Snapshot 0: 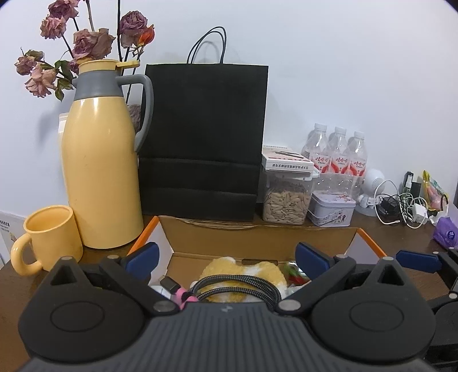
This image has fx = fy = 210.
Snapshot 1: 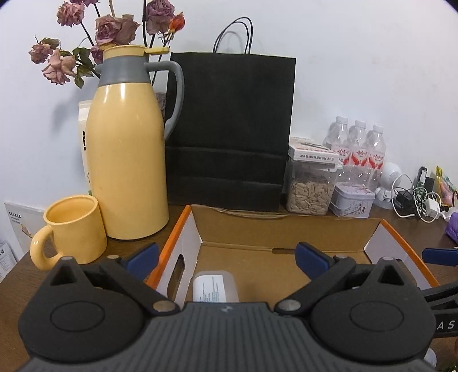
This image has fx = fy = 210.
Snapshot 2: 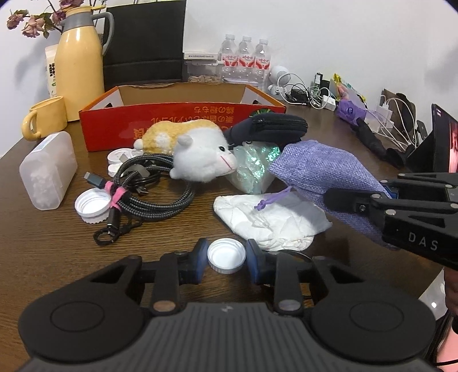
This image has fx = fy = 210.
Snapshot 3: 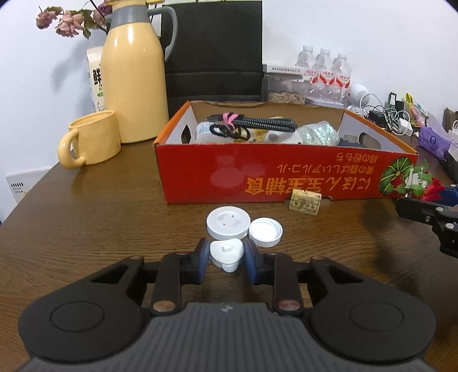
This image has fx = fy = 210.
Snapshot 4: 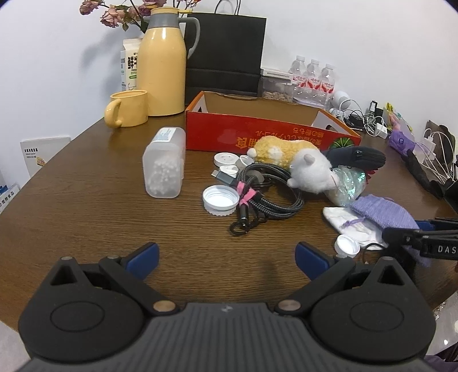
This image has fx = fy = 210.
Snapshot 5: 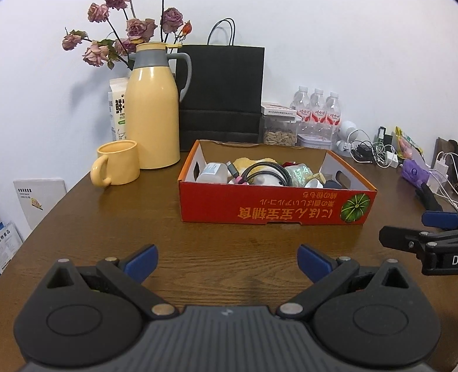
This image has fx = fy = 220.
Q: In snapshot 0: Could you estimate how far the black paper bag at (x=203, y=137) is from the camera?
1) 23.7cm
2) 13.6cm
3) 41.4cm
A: 3)
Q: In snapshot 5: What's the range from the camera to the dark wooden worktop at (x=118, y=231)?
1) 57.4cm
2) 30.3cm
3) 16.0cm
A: 2)
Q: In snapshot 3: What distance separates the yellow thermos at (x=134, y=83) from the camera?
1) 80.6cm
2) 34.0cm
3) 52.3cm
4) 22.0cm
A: 2)
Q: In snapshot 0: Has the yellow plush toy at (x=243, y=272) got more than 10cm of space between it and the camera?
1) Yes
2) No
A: 1)
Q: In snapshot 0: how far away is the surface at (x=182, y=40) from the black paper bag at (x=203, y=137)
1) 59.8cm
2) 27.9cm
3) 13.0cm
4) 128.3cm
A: 2)
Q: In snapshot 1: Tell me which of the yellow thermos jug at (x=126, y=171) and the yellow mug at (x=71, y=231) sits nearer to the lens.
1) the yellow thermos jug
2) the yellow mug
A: 2)
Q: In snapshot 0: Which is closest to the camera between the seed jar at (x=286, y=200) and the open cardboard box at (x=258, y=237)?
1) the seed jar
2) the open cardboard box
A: 2)
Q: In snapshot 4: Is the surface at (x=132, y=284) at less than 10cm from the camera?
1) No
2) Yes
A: 2)
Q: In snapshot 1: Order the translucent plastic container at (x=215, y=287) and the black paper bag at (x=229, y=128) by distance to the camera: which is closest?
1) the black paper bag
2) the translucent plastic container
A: 2)
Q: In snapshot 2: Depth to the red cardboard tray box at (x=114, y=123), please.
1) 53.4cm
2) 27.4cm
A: 2)
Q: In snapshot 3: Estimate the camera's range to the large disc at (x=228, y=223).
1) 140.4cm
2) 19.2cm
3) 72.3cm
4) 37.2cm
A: 2)
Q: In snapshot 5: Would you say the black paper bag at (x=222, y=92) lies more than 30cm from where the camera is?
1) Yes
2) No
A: 1)
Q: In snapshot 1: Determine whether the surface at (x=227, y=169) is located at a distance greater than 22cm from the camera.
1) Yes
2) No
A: 1)
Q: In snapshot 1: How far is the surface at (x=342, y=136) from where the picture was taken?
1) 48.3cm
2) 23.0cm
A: 1)
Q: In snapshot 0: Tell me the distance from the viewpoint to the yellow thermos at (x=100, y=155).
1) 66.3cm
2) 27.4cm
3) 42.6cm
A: 2)
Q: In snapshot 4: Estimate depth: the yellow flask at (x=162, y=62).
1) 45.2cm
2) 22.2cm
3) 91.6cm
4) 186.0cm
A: 1)
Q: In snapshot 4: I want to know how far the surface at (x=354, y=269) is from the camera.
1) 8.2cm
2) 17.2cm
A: 1)
